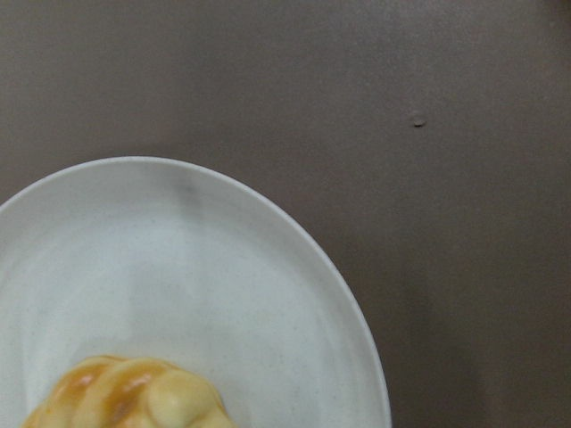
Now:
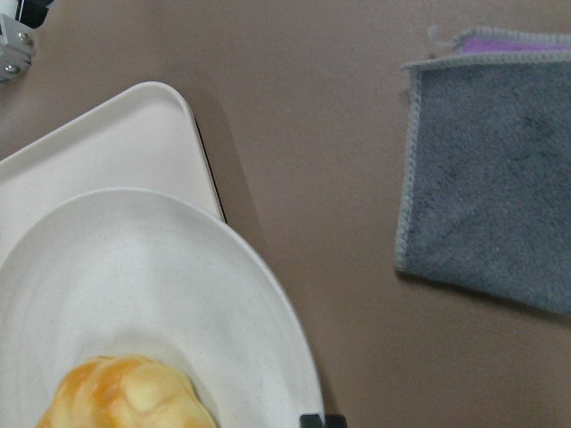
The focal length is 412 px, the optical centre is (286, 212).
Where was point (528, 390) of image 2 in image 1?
out of view
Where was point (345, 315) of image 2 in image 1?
out of view
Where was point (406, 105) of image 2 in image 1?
out of view
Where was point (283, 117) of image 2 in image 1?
out of view
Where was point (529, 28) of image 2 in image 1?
out of view
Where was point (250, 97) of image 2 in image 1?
out of view
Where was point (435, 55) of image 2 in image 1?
out of view
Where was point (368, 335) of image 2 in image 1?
out of view
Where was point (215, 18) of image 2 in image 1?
out of view
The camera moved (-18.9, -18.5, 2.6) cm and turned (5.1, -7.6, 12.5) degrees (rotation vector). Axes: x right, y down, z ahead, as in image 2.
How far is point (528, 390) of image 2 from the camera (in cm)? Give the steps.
Same point in image 1: out of view, so can't triangulate
Depth ≈ 19.5 cm
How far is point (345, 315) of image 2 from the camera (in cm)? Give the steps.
Same point in image 1: out of view, so can't triangulate
Depth ≈ 22.7 cm
